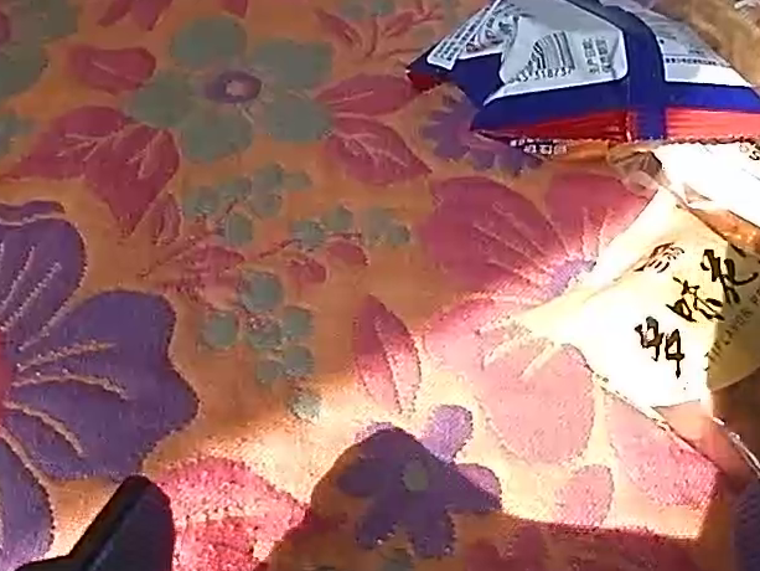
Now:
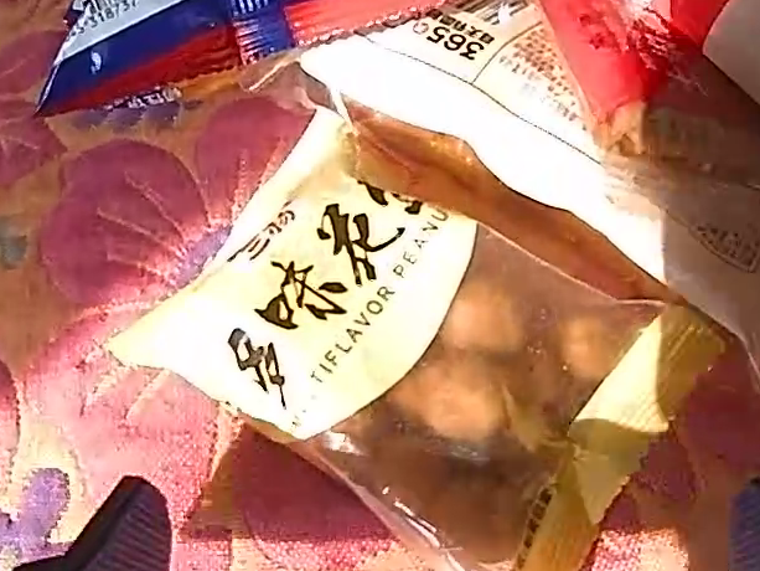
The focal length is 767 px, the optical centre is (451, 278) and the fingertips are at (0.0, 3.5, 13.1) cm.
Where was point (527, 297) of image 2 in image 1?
out of view
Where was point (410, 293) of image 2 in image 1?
out of view
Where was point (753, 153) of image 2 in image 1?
out of view
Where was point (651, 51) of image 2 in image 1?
out of view
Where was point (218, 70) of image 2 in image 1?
[604, 140]
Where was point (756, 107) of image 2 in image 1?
out of view
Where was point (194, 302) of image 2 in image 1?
[607, 295]
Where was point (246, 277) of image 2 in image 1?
[656, 283]
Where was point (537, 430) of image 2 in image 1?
out of view
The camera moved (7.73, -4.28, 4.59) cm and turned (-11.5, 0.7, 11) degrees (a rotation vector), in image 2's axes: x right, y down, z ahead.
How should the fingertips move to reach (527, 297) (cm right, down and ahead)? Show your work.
Same point in image 1: out of view, so can't triangulate
Depth ≈ 12.8 cm
Right of the camera = (x − centre x) × depth / focal length = (527 − 451) × 12.8 / 767 = 1.3 cm
Down from the camera = (y − centre y) × depth / focal length = (297 − 278) × 12.8 / 767 = 0.3 cm
From the fingertips = (right, down, depth) − fingertips = (1.3, 0.3, 12.8) − (0.0, 3.5, 13.1) = (1.3, -3.2, -0.3) cm
Would the fingertips close on that exact spot? no
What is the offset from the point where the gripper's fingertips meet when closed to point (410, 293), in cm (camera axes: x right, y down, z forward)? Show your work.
Same point in image 1: out of view, so can't triangulate
Depth ≈ 12.7 cm
Right of the camera = (x − centre x) × depth / focal length = (410 − 451) × 12.7 / 767 = -0.7 cm
Down from the camera = (y − centre y) × depth / focal length = (293 − 278) × 12.7 / 767 = 0.2 cm
From the fingertips = (right, down, depth) − fingertips = (-0.7, 0.2, 12.7) − (0.0, 3.5, 13.1) = (-0.7, -3.3, -0.4) cm
Would the fingertips close on that exact spot? no
